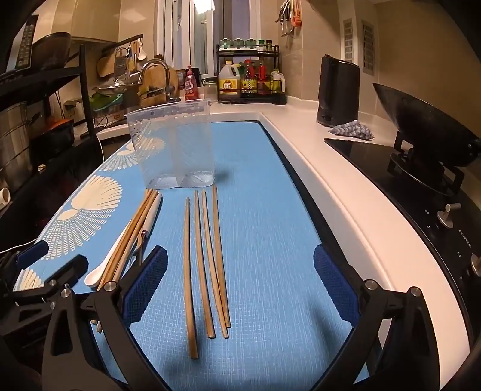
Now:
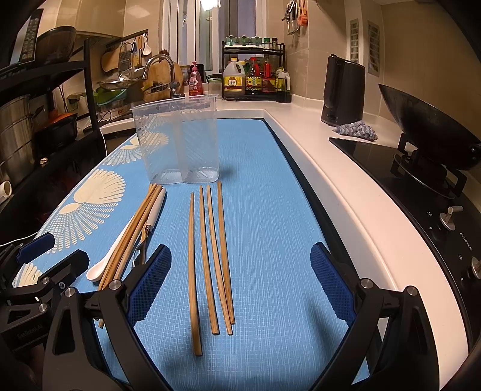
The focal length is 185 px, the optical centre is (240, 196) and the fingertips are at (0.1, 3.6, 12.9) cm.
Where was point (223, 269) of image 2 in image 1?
[218, 272]
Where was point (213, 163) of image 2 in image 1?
[209, 167]
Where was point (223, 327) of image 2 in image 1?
[219, 330]
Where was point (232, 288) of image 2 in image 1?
[228, 291]
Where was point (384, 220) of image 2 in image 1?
[380, 219]
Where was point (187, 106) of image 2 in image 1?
[181, 110]
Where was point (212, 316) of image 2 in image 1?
[208, 320]
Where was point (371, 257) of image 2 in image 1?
[367, 259]
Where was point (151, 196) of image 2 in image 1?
[147, 201]
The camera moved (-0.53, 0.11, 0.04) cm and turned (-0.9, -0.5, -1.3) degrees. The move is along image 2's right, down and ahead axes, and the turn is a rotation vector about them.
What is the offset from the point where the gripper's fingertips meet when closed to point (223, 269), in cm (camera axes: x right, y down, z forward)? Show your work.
Match in image 1: (218, 272)
Lens distortion: small
Corrected for the turn = (218, 272) rotated by (0.9, 0.5, 1.3) degrees = (218, 268)
Disparity in x = 218 - 223 = -5 px, too small to triangulate
Estimated depth ~ 18.9 cm
Right of the camera ~ -1.9 cm
Down from the camera ~ 7.8 cm
Offset = (right, down, depth) - fingertips = (-1.9, 7.8, 18.9) - (0.1, 3.6, 12.9) = (-2.0, 4.2, 6.0) cm
Is that point where the fingertips would close? no
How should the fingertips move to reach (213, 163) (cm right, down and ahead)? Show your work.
Match in image 1: (209, 167)
Lens distortion: small
Corrected for the turn = (209, 167) rotated by (0.9, 0.5, 1.3) degrees = (211, 163)
Disparity in x = 211 - 213 = -2 px, too small to triangulate
Estimated depth ~ 32.4 cm
Right of the camera = (x - centre x) * depth / focal length = (213 - 240) * 32.4 / 185 = -4.7 cm
Down from the camera = (y - centre y) * depth / focal length = (163 - 196) * 32.4 / 185 = -5.8 cm
Offset = (right, down, depth) - fingertips = (-4.7, -5.8, 32.4) - (0.1, 3.6, 12.9) = (-4.8, -9.4, 19.5) cm
Is that point where the fingertips would close? no
